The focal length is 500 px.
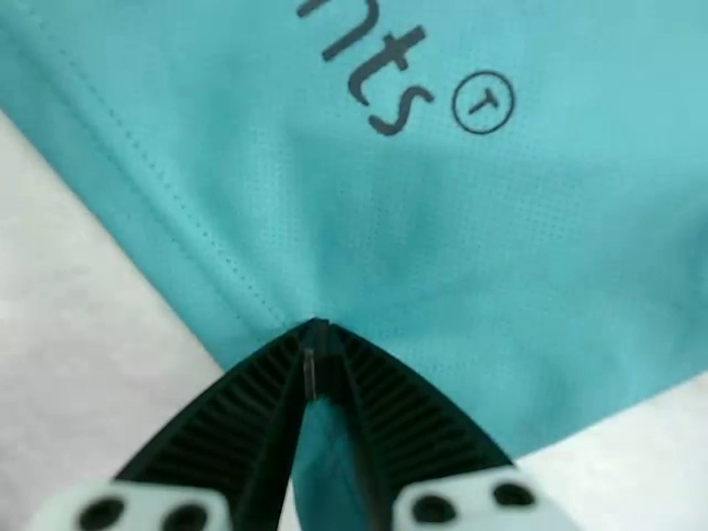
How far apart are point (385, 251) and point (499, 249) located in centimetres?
2.6

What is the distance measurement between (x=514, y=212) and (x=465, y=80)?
31mm

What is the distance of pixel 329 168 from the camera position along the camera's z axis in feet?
0.375

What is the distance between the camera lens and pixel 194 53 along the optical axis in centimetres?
10.9

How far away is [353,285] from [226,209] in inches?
1.39

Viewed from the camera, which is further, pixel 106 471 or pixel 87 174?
pixel 106 471

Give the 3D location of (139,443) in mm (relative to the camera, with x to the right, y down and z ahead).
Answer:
(-59, 49, 140)

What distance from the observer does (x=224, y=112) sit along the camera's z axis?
4.42 inches

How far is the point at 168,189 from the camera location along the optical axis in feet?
0.384

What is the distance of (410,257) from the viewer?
118 mm

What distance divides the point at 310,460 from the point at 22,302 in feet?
0.275

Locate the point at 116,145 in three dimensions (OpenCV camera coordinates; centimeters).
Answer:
(-5.4, -2.8, 11.5)

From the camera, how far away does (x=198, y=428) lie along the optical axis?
9.0 centimetres

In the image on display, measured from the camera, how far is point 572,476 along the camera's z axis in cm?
13.2

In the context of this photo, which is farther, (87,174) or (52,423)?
(52,423)

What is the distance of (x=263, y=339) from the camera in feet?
0.414
